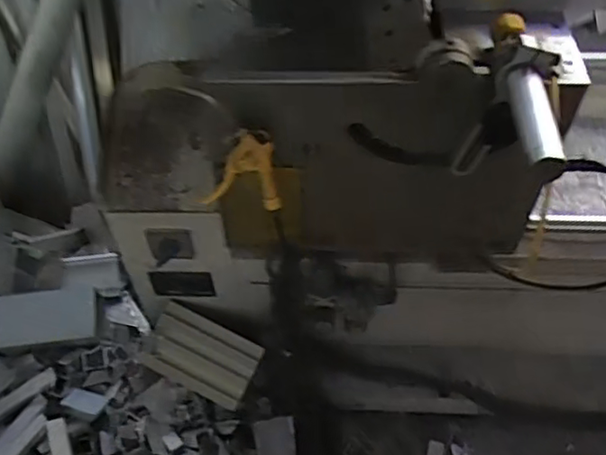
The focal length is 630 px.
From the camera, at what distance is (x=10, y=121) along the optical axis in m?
1.65

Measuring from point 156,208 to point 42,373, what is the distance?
1.527 feet

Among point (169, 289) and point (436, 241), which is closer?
point (436, 241)

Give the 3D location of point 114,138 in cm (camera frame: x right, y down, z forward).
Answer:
(-30.7, -14.5, 102.4)

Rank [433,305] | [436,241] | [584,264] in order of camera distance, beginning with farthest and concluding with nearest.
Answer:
[433,305] > [584,264] > [436,241]

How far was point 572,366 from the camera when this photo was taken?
129.2 centimetres

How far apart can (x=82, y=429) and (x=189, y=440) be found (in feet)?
0.68

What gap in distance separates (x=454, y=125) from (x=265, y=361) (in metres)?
0.65

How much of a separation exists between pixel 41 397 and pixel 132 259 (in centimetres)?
33.0

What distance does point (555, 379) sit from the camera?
1278mm

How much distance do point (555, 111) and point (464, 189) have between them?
165 mm

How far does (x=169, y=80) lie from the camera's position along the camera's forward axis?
3.470 ft

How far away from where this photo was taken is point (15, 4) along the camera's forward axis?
155.1cm

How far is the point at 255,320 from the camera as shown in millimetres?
1233

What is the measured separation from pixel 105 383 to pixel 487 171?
32.24 inches

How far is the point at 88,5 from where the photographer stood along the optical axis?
156.6cm

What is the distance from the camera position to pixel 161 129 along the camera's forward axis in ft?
3.55

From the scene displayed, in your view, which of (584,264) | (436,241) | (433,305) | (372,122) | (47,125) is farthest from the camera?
(47,125)

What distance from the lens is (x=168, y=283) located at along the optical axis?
3.926 ft

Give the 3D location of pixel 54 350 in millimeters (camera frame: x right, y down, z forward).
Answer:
(-493, 244, 1222)

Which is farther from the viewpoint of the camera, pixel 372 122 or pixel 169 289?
pixel 169 289

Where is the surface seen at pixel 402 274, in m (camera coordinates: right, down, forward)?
(0.178, 0.085, 1.136)

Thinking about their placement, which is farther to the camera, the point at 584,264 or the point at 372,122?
the point at 584,264
